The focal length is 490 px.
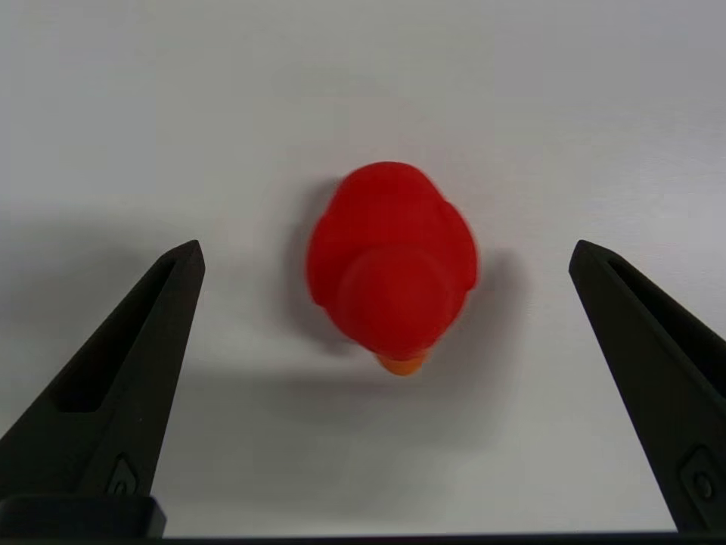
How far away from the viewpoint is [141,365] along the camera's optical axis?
0.274 ft

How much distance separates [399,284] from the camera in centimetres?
11.1

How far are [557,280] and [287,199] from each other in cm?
8.6

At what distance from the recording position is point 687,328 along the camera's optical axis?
0.09 metres

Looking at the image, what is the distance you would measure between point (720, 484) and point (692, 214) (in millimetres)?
96

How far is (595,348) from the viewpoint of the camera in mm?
148

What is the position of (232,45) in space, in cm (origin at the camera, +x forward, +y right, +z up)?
(15.1, -4.1, 7.1)

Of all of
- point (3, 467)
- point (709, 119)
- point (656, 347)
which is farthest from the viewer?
point (709, 119)

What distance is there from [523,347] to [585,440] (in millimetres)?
35

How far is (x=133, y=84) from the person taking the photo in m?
0.15

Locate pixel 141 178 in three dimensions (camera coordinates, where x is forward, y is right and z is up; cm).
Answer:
(15.5, -7.1, 3.0)

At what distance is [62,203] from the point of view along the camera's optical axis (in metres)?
0.16

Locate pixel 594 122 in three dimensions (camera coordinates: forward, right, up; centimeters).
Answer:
(14.6, 6.9, 4.5)

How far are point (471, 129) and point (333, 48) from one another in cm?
4.9

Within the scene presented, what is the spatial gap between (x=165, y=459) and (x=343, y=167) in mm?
111

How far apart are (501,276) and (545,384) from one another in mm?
36

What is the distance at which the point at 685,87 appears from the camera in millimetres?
144

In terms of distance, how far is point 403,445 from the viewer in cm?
15.3

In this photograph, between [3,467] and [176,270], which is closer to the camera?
[3,467]

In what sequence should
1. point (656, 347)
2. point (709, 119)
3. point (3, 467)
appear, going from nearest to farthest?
1. point (3, 467)
2. point (656, 347)
3. point (709, 119)

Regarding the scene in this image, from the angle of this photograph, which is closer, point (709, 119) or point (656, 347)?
point (656, 347)

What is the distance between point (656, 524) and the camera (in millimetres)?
149

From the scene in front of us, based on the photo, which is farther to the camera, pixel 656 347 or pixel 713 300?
pixel 713 300
